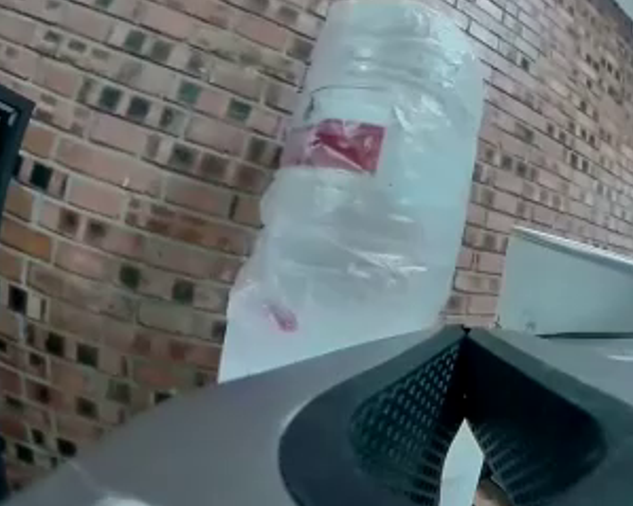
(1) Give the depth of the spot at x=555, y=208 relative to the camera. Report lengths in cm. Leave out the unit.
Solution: 79.6
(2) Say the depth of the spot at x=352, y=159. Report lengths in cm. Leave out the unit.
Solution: 31.2
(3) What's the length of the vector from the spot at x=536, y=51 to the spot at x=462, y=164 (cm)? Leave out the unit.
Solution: 82.6
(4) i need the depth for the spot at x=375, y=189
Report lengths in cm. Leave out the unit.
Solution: 30.9
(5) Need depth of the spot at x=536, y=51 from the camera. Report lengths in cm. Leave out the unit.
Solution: 71.3
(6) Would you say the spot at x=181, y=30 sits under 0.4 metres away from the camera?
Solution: No.
